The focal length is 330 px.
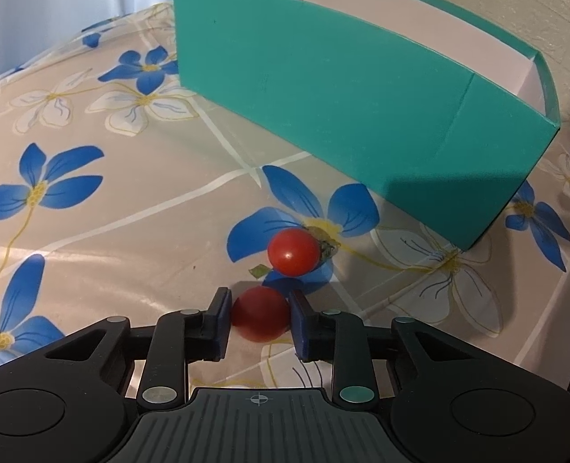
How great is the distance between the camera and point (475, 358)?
2.77 inches

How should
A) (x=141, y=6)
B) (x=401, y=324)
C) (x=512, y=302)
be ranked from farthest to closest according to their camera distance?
1. (x=141, y=6)
2. (x=512, y=302)
3. (x=401, y=324)

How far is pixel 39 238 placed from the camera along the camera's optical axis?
6.90 inches

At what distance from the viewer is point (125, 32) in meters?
0.34

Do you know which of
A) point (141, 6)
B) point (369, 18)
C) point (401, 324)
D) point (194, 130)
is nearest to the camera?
point (401, 324)

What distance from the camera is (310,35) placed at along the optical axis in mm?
175

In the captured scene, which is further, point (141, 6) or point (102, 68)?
point (141, 6)

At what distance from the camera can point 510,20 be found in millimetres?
382

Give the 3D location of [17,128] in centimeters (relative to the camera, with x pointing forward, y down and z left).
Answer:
(23.5, -9.8, 25.5)

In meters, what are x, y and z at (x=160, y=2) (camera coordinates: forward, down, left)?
(0.443, -0.390, 0.205)

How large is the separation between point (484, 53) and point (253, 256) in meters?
0.31

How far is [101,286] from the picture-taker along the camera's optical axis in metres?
0.17

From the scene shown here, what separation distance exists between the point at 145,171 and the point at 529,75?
0.36 m

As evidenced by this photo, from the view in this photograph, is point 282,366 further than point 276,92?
No

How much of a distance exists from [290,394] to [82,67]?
401 millimetres

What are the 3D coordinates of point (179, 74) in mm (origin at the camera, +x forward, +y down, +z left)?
(275, -145, 96)

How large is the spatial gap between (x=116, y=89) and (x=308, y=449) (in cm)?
33.0

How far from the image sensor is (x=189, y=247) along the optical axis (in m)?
0.19

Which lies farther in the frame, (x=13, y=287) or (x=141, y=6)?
(x=141, y=6)

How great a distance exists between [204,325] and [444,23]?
1.182ft

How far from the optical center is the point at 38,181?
7.93 inches

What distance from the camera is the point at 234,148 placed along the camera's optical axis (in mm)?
240

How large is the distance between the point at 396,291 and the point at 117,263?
161mm
